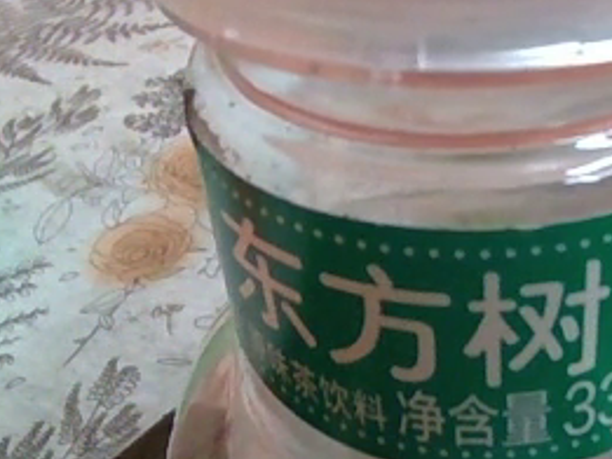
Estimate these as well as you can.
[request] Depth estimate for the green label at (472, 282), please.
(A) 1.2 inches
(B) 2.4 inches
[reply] B
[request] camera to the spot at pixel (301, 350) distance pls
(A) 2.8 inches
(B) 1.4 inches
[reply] A
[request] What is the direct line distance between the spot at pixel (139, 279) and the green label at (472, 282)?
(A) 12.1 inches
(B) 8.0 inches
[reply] B
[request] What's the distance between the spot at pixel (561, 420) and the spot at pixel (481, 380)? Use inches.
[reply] 0.3 inches
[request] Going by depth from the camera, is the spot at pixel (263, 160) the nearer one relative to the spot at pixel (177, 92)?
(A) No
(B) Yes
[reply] B
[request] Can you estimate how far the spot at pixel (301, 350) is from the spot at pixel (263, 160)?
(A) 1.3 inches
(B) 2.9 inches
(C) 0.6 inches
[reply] C
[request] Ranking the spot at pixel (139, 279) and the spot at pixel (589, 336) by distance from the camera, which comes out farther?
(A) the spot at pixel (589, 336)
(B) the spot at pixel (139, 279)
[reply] B
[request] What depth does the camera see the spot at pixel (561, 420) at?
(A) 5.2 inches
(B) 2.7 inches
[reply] B
